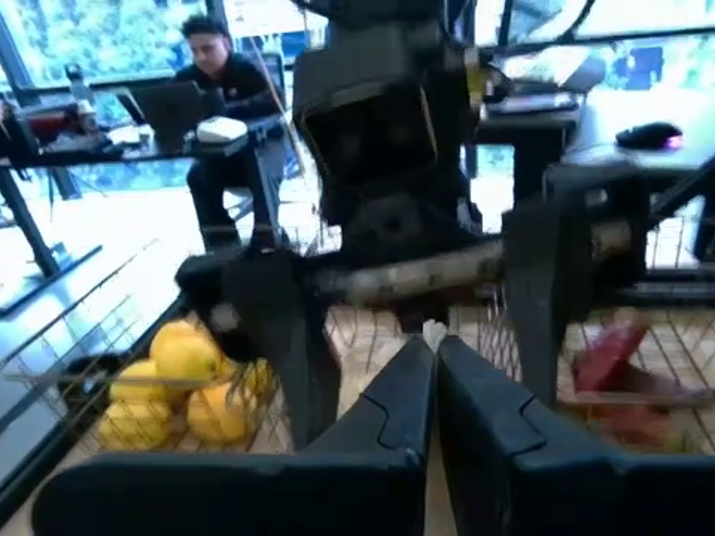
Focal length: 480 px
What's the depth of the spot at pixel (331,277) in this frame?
I'd say 0.190 m.

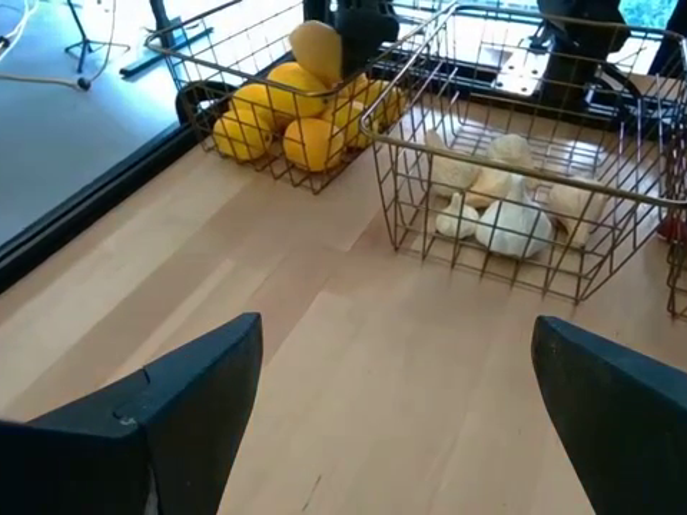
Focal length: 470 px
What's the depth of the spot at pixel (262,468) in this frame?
I'd say 0.279 m.

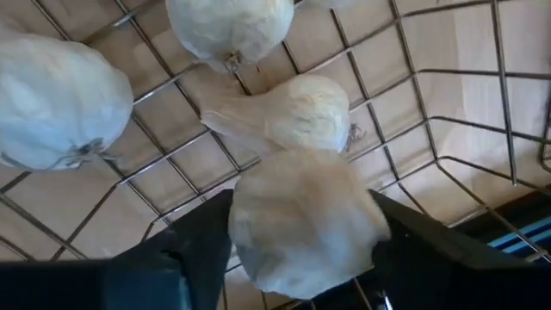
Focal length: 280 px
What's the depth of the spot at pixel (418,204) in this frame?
I'd say 0.187 m.

